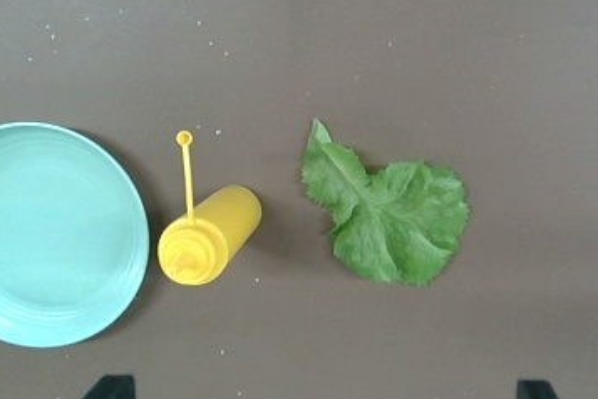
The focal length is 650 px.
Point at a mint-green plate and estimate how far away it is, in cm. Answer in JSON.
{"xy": [32, 218], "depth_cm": 57.2}
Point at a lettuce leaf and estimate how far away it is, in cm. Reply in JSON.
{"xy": [401, 215], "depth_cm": 56.9}
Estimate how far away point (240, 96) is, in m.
0.566
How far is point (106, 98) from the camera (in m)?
0.566
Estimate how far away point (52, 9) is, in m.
0.557
